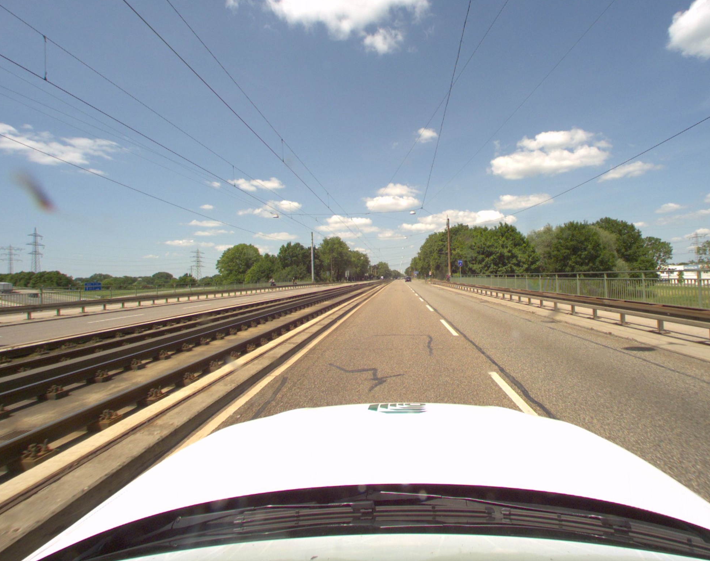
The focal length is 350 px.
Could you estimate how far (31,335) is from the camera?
12.3 metres

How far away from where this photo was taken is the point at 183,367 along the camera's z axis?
6.56 meters

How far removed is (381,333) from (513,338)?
10.5ft

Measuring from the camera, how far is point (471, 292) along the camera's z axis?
26600 mm

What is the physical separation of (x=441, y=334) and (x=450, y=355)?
2.25 meters

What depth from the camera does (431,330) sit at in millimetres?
9212

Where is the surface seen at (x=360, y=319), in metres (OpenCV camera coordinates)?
(0.29, 1.30, 12.27)

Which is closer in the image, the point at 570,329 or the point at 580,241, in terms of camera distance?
the point at 570,329

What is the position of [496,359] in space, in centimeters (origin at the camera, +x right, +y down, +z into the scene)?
(250, 136, 596)

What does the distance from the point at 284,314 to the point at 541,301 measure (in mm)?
10519

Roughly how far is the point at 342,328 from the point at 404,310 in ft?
16.5

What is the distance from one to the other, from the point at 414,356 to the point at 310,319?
20.9ft

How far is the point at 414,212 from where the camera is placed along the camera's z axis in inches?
1335

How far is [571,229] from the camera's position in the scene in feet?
208

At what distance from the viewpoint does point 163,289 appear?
32.0 meters

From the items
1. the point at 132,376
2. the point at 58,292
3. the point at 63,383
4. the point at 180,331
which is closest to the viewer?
the point at 63,383

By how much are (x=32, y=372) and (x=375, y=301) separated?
15621 mm

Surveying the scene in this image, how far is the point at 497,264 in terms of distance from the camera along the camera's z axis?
4896cm

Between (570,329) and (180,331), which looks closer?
(570,329)

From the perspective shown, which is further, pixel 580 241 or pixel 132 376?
pixel 580 241

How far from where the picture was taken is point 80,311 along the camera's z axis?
70.0 ft

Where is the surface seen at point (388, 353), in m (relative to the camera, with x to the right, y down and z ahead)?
(0.68, 1.39, 6.82)

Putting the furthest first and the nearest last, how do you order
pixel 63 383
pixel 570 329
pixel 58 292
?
1. pixel 58 292
2. pixel 570 329
3. pixel 63 383
